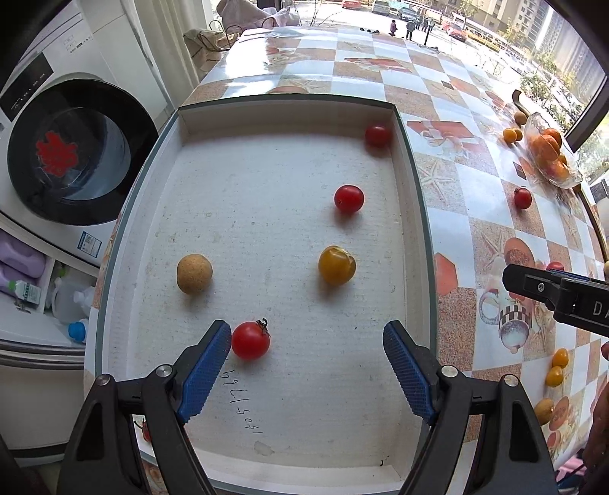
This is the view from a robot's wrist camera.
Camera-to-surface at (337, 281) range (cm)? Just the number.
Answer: 13.4
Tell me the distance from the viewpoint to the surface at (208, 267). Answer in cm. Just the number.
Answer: 13.5
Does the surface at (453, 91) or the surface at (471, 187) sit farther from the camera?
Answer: surface at (453, 91)
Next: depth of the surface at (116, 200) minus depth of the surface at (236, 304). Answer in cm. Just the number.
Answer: 35.7
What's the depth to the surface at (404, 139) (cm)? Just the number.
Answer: 15.3
